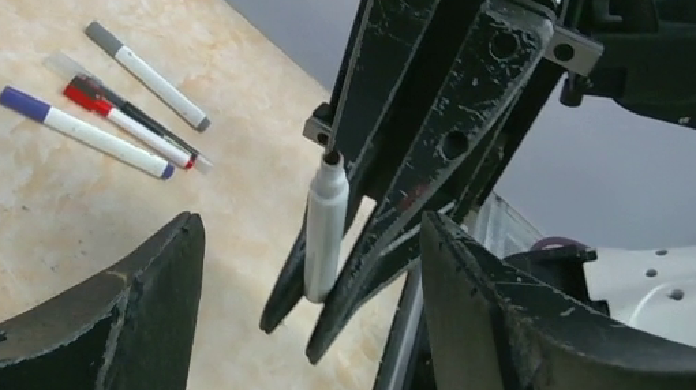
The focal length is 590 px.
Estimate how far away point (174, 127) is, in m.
0.46
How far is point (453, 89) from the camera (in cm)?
17.9
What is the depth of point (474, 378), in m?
0.10
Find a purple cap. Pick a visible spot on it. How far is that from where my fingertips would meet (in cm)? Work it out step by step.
Where the fingertips would meet: at (311, 228), depth ≈ 14.9 cm
Purple cap: at (22, 102), depth ≈ 38.3 cm
Forward = object depth - fingertip depth = 38.3 - 14.9 = 23.4 cm
Right of the fingertips ≈ -18.8 cm
Down from the fingertips ≈ -5.1 cm
Straight-line distance = √(forward² + right² + down²) = √(23.4² + (-18.8)² + (-5.1)²) = 30.4 cm
